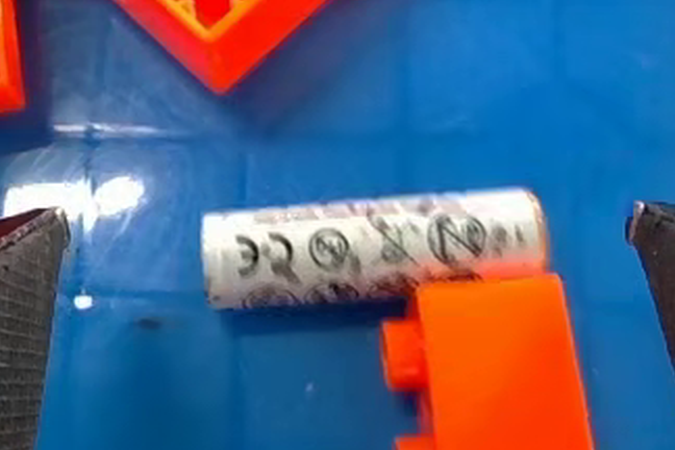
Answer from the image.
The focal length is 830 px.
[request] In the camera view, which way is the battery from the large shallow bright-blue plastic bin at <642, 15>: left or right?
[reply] Left.
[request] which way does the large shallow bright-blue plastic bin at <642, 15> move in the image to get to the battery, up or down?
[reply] Down.
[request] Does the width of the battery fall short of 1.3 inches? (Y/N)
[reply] Y.
